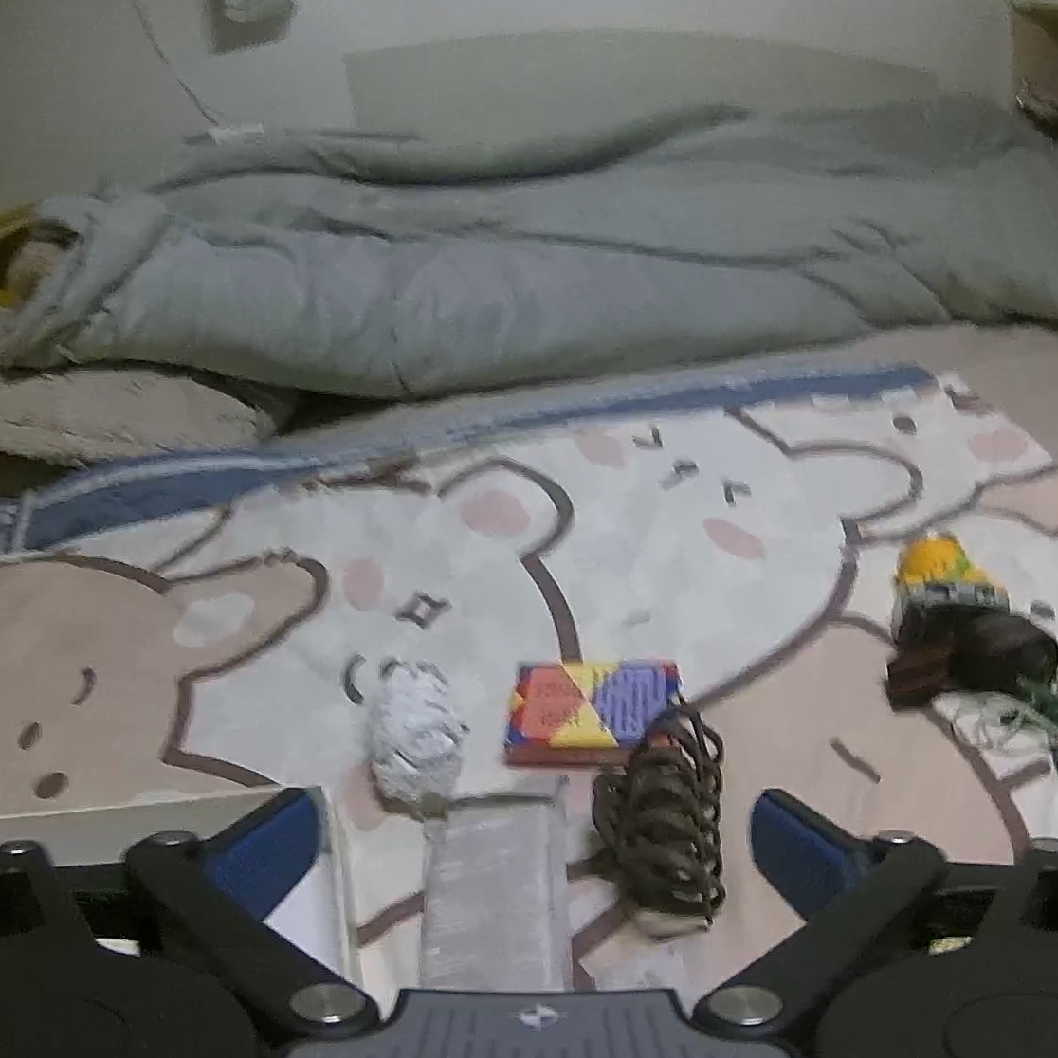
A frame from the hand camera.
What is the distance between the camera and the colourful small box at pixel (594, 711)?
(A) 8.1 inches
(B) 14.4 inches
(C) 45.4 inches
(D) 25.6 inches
(B)
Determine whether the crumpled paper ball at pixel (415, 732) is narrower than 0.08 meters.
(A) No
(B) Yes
(B)
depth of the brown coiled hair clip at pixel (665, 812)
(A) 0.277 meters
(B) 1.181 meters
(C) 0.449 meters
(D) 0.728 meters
(A)
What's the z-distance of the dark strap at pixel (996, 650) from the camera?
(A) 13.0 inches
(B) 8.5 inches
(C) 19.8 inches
(A)
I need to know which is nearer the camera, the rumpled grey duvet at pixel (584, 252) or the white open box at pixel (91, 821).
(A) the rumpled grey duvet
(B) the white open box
(B)
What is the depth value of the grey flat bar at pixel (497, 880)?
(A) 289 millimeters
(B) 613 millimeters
(A)
